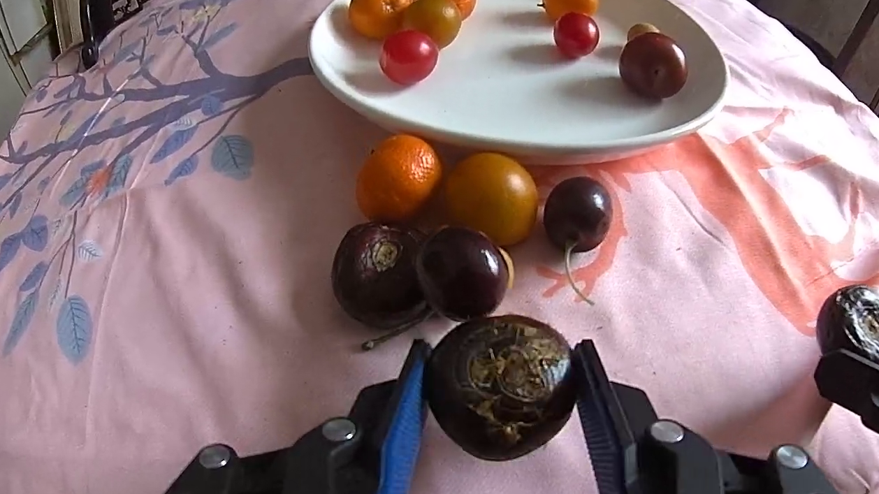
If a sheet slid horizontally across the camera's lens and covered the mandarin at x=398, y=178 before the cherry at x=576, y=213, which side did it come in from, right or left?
left
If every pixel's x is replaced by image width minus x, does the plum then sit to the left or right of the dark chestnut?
left
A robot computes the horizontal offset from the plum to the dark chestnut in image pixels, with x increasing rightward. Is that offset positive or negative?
negative
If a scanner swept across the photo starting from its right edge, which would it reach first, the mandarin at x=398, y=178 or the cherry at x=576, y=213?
the cherry
